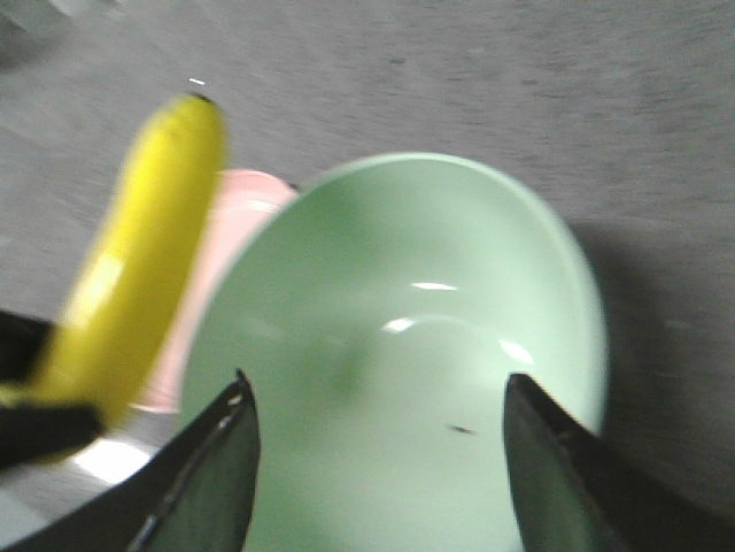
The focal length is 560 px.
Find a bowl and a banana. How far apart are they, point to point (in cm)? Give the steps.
Bowl: at (419, 278), depth ≈ 31.4 cm
Banana: at (98, 355), depth ≈ 22.1 cm
Offset in the image plane ≈ 13.7 cm
Depth offset = 31.4 − 22.1 = 9.3 cm
Straight-line distance = √(offset in the image plane² + depth offset²) = √(13.7² + 9.3²) = 16.6 cm
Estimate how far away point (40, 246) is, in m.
0.63
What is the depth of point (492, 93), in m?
0.41
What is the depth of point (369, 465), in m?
0.29
